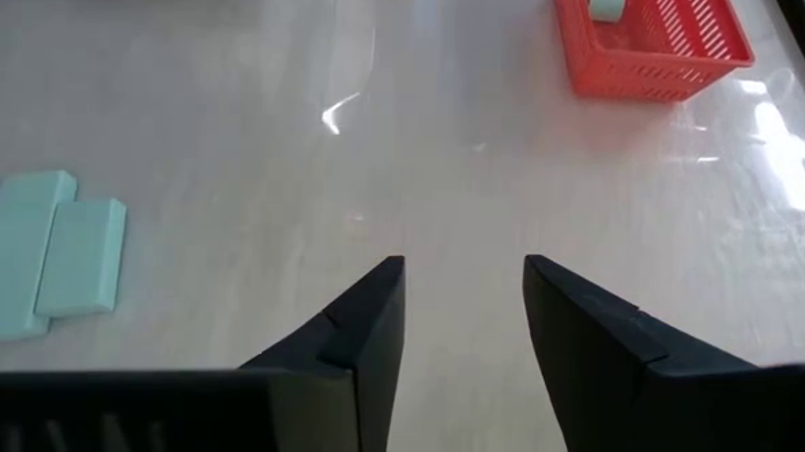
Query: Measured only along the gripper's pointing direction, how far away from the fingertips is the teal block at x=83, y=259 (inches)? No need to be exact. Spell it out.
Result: four inches
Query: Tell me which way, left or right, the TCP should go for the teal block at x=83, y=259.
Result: left
